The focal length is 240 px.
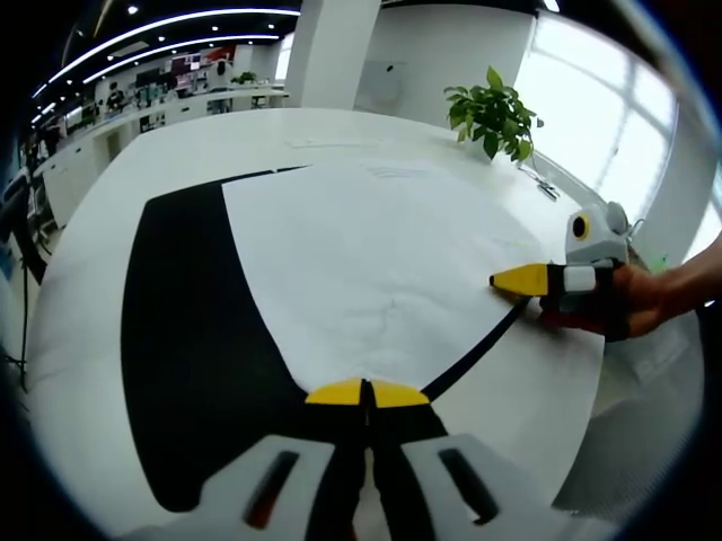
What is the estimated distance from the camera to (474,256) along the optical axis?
0.729 ft

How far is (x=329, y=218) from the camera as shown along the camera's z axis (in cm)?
22.4

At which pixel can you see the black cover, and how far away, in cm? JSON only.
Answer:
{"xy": [191, 338], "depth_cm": 11.4}

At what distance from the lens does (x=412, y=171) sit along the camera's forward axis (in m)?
0.365

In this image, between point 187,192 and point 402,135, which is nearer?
point 187,192

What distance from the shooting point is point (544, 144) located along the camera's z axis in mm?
1579

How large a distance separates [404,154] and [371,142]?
8.9cm

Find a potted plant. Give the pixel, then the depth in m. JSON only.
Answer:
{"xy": [491, 114], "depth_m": 0.621}

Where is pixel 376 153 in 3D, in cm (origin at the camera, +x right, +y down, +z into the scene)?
(2.5, -23.5, 43.7)

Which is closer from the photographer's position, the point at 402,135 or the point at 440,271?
the point at 440,271

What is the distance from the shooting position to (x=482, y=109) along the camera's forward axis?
627 millimetres

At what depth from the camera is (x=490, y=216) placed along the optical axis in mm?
308

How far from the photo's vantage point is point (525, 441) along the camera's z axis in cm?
10.2

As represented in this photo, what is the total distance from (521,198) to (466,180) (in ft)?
0.664

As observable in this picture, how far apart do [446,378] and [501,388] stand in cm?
4.8

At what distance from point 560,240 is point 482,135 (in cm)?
50.3

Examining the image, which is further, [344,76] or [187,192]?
[344,76]

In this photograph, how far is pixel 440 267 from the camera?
19.9 cm

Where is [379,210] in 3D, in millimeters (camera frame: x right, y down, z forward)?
(17, -65, 249)
